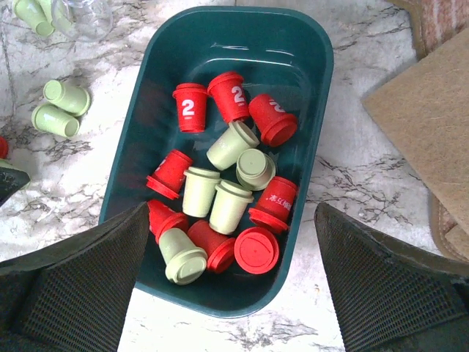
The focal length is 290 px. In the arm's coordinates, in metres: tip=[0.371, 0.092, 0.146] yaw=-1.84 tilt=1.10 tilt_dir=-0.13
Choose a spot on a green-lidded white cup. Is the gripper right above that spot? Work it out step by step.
Green-lidded white cup: at (238, 138)
Spot straight below the gripper: (259, 222)
Error right in the picture ≈ -0.018 m
Error up in the picture ≈ 0.074 m
Picture right, in the arm's axes = (cos(yaw), sin(yaw)) = (cos(-1.84), sin(-1.84)) = (-0.266, -0.964)
Picture up, in the arm's axes = (-sin(yaw), cos(yaw)) = (0.964, -0.266)
Move = error right * picture right + error up * picture up = -0.018 * (-0.266, -0.964) + 0.074 * (0.964, -0.266) = (0.076, -0.002) m
Target = tip + move = (0.371, 0.092) + (0.076, -0.002) = (0.447, 0.090) m
Length of the move = sqrt(0.076^2 + (-0.002)^2) = 0.076 m
Lined up (within 0.02 m)? 0.076 >= 0.02, so no
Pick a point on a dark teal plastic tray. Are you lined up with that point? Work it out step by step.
Dark teal plastic tray: at (279, 48)
Spot straight below the gripper: (259, 222)
Error right in the picture ≈ 0.020 m
Error up in the picture ≈ 0.166 m
Picture right, in the arm's axes = (cos(yaw), sin(yaw)) = (cos(-1.84), sin(-1.84)) = (-0.266, -0.964)
Picture up, in the arm's axes = (-sin(yaw), cos(yaw)) = (0.964, -0.266)
Move = error right * picture right + error up * picture up = 0.020 * (-0.266, -0.964) + 0.166 * (0.964, -0.266) = (0.155, -0.063) m
Target = tip + move = (0.371, 0.092) + (0.155, -0.063) = (0.526, 0.029) m
Length of the move = sqrt(0.155^2 + (-0.063)^2) = 0.167 m
Lined up (within 0.02 m)? 0.167 >= 0.02, so no
